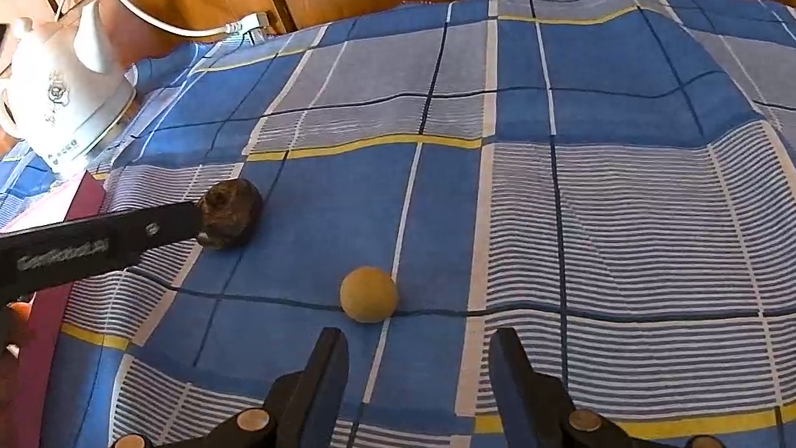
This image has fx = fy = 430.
* **lens-to-small yellow round fruit distance:** 0.17 m
* **the blue checked cloth seen at (716, 208) to the small yellow round fruit seen at (366, 296) dist:** 0.18 m
